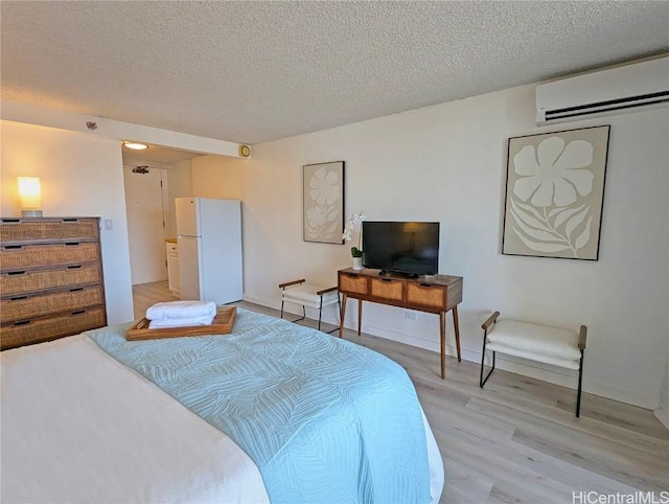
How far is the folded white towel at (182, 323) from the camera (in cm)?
185.8
